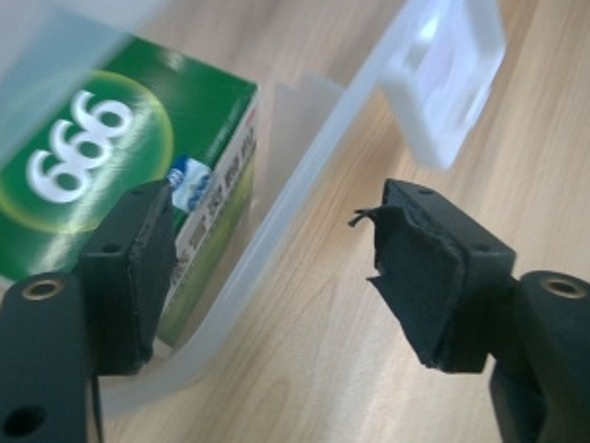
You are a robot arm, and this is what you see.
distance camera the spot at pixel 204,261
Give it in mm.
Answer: 154
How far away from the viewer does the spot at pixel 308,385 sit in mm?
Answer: 174
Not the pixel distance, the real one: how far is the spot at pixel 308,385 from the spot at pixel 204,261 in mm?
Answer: 68
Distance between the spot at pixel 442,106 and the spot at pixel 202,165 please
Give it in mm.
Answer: 97
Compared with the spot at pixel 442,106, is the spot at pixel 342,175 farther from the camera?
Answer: Yep.
